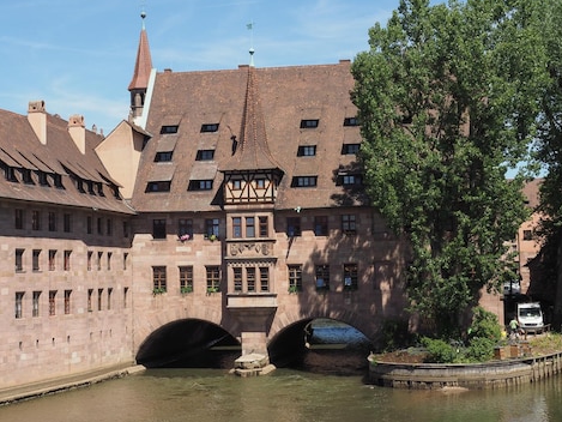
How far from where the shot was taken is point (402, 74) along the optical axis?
171 feet

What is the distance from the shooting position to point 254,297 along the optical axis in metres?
56.7

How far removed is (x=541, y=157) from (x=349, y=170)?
1215cm

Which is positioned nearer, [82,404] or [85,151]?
[82,404]

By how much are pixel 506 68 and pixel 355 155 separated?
38.8 ft

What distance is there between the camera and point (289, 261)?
57648 mm

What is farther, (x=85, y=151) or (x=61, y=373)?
(x=85, y=151)

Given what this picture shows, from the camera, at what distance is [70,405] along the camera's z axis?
45322 mm

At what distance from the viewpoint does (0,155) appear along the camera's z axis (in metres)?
49.1

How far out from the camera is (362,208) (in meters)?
56.5

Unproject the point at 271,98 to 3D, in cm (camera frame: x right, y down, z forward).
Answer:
(-67, -787, 6404)

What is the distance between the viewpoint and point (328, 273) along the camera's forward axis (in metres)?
57.1

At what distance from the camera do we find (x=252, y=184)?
188 ft

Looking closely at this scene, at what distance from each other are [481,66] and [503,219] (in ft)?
27.5

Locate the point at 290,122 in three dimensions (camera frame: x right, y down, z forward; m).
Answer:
(0.65, -6.00, 62.13)

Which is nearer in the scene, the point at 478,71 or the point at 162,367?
the point at 478,71

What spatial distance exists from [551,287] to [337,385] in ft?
74.9

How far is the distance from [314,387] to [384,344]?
6016 mm

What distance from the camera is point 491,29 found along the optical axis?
51461 millimetres

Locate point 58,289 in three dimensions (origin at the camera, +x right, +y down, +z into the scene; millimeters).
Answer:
(-12641, 4451, 51788)

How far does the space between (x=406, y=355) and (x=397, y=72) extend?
16091mm
